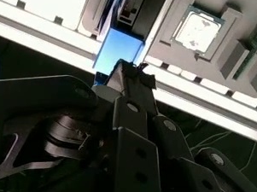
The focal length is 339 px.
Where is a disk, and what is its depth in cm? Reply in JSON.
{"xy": [122, 49], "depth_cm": 18.2}
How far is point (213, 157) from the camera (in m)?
0.118
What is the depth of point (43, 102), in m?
0.101
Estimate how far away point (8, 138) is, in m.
0.098
